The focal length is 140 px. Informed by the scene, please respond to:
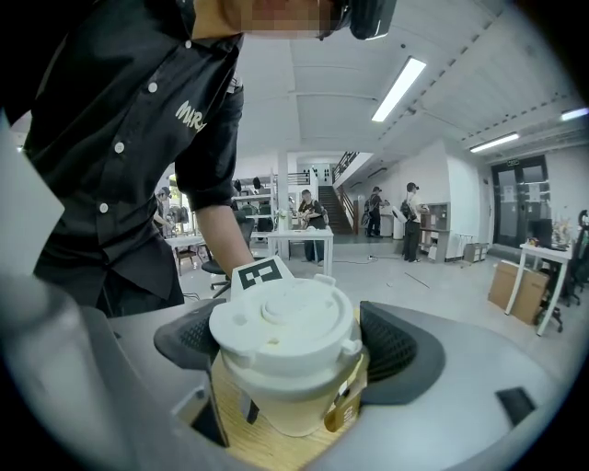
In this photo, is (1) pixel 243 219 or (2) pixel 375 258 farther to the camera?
(2) pixel 375 258

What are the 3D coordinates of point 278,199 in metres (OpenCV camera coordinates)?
(-0.353, -0.871, 3.431)

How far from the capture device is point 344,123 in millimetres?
2395

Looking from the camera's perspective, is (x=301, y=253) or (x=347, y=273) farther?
(x=301, y=253)

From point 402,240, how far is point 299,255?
10.095 feet

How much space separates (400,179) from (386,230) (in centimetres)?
176.0

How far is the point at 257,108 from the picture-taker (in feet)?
6.37

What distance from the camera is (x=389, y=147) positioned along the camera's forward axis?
2978 millimetres

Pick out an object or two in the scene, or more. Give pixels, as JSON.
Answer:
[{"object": "ribbed white lid", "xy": [282, 327]}, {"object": "gold tag", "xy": [342, 405]}]

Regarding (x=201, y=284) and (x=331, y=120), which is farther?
(x=331, y=120)

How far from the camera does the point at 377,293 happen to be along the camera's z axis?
1.64 meters

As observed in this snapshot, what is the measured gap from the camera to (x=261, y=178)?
9.643 feet

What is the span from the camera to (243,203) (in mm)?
3451

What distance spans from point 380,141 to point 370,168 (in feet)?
6.14

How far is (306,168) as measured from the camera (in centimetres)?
596.7

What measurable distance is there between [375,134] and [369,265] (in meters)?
3.06

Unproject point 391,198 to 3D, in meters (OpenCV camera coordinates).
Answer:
(3.411, -1.226, 4.138)

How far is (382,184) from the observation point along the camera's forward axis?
456.2 centimetres
